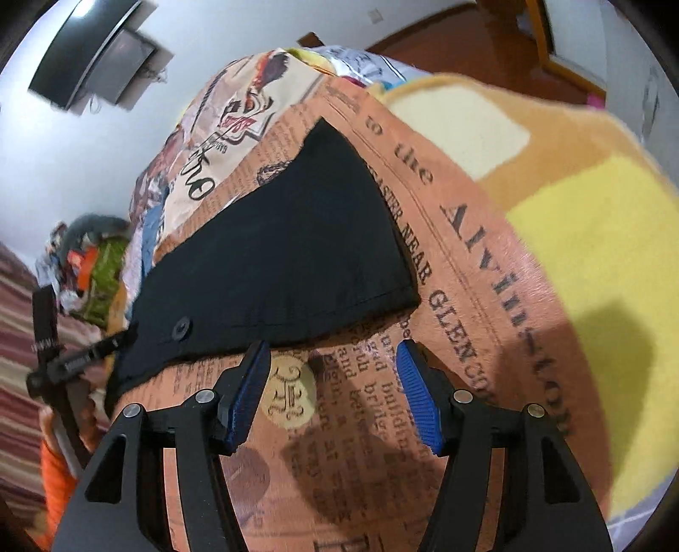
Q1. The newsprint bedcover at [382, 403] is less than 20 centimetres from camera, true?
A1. Yes.

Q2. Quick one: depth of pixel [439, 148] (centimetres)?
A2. 12.8

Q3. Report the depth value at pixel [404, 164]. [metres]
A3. 0.146

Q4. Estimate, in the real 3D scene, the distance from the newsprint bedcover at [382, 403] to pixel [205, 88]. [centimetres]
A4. 84.6

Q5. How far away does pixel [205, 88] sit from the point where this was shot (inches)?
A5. 21.3

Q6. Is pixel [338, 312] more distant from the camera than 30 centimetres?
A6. No.

